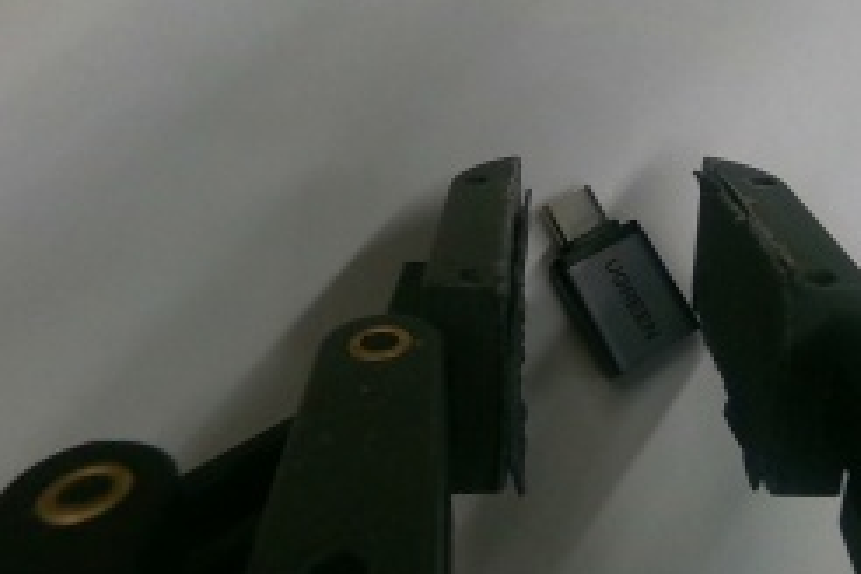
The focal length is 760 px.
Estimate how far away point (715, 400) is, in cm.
11.3
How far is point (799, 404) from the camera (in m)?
0.074
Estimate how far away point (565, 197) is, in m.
0.120
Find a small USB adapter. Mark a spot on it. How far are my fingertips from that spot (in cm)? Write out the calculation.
Where the fingertips would meet: at (611, 225), depth ≈ 11.4 cm
Small USB adapter: at (631, 313), depth ≈ 10.9 cm
Ahead = object depth - fingertip depth = 10.9 - 11.4 = -0.5 cm
Right of the fingertips ≈ 0.3 cm
Down from the fingertips ≈ 1.2 cm
Distance = √(ahead² + right² + down²) = √((-0.5)² + 0.3² + 1.2²) = 1.3 cm
